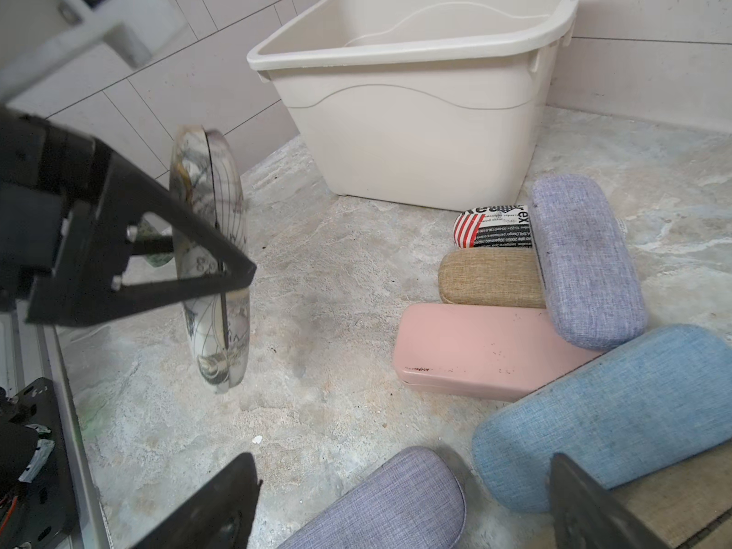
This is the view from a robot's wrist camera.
Input: In which direction and by how much should the end effector translate sideways to align with the pink case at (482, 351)?
(A) right 2.6 inches
(B) left 2.6 inches
Output: A
Input: Determine if the end effector, advanced 2.6 inches along its pointing direction, would still be short of the pink case.
(A) Yes
(B) No
Output: A
